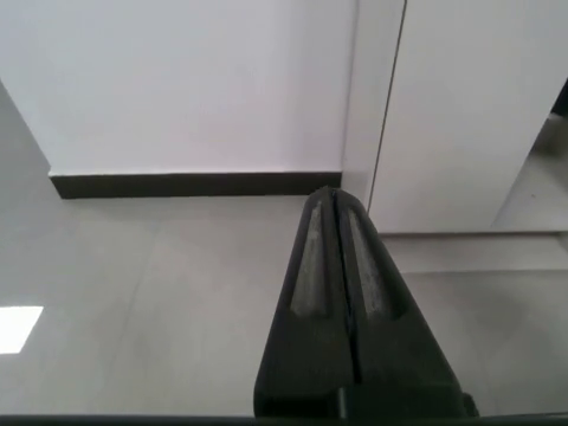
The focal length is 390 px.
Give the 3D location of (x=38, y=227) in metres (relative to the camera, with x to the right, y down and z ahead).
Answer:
(-0.557, 0.034, 0.902)

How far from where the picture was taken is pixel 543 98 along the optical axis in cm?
57.0

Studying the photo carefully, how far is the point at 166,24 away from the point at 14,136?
65.4cm

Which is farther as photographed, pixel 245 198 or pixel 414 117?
pixel 245 198

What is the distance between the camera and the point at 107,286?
0.798m

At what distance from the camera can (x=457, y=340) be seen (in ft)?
2.357

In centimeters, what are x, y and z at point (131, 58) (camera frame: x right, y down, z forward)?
(-30.0, -30.5, 78.3)

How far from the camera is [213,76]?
80.7 cm

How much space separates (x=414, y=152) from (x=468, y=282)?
1.150ft

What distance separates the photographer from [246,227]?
0.901 metres

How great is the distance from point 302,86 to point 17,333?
28.65 inches

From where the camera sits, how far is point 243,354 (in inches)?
27.60

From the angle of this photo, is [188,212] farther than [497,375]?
Yes

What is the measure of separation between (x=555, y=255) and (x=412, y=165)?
0.472 meters

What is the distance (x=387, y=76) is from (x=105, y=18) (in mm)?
536

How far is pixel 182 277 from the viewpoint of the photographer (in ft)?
2.666

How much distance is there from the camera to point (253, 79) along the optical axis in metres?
0.811

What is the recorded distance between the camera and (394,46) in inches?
20.78

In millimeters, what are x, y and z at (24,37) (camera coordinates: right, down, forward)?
(-492, -334, 760)

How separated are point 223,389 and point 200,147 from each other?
533 mm
